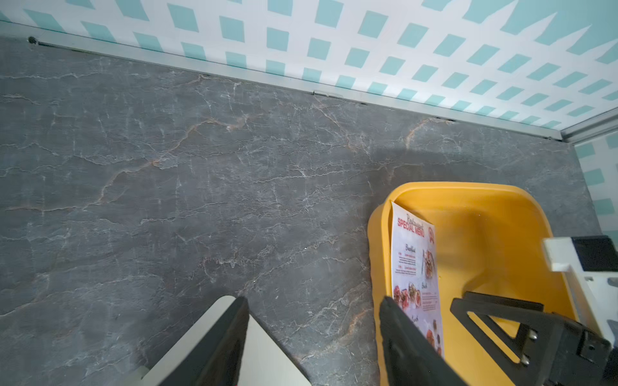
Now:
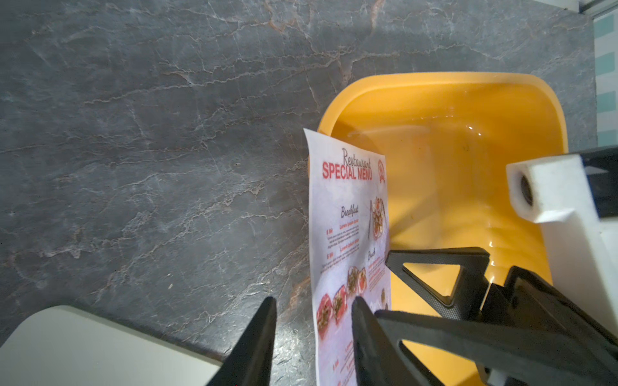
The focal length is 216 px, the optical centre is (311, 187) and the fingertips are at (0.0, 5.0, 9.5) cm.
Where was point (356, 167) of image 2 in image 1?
[414, 226]
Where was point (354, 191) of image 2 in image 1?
[413, 239]
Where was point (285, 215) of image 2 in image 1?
[349, 261]
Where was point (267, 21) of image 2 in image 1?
[346, 145]
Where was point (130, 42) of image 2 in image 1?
[278, 153]
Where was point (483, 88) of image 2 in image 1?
[485, 192]
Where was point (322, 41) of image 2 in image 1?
[376, 156]
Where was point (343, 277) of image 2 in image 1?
[406, 285]
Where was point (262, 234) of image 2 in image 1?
[334, 272]
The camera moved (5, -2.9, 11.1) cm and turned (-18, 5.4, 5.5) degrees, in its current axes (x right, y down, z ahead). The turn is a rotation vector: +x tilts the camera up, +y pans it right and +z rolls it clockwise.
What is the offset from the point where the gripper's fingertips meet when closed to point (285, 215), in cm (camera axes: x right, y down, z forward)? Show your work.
Match in image 1: (349, 261)
Lens distortion: small
Corrected for the turn = (349, 261) rotated by (18, -5.4, -5.5) degrees = (330, 187)
Disparity in x = 330 - 285 = 45 px
Pixels from centre = 330 - 311 = 19 px
Depth = (focal length · move right - pixels from centre · move ahead) / disparity = (216 · 5 - 19 · 11.1) / 45 = (1080 - 210.9) / 45 = 869.1 / 45 = 19.3 cm
Right of the camera = (x - centre x) · depth / focal length = (285 - 311) · 19.3 / 216 = -2.3 cm
Down from the camera = (y - centre y) · depth / focal length = (215 - 187) · 19.3 / 216 = 2.5 cm
Offset = (right, down, depth) - fingertips = (-2.3, 2.5, 19.3) - (0.0, 5.0, 9.5) = (-2.3, -2.5, 9.8) cm
If I closed now, would that point be between the fingertips? no
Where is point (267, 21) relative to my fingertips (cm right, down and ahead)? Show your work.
Match in image 1: (346, 145)
Lens distortion: small
Corrected for the turn = (346, 145) rotated by (18, -5.4, -5.5) degrees = (320, 66)
Disparity in x = 320 - 267 = 53 px
Pixels from centre = 320 - 311 = 9 px
Depth = (focal length · move right - pixels from centre · move ahead) / disparity = (216 · 5 - 9 · 11.1) / 53 = (1080 - 99.9) / 53 = 980.1 / 53 = 18.5 cm
Right of the camera ≈ -3.8 cm
Down from the camera ≈ -13.3 cm
Offset = (right, down, depth) - fingertips = (-3.8, -13.3, 18.5) - (0.0, 5.0, 9.5) = (-3.8, -18.3, 9.0) cm
If I closed now, would that point be between the fingertips? no
